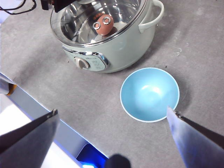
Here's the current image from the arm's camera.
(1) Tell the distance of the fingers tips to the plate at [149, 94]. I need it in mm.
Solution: 254 mm
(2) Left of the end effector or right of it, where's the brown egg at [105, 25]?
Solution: left
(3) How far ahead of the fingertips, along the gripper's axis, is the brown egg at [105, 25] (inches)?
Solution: 12.3 in
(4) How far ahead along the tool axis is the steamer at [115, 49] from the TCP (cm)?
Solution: 22.1 cm
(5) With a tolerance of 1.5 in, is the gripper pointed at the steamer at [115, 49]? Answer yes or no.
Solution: yes
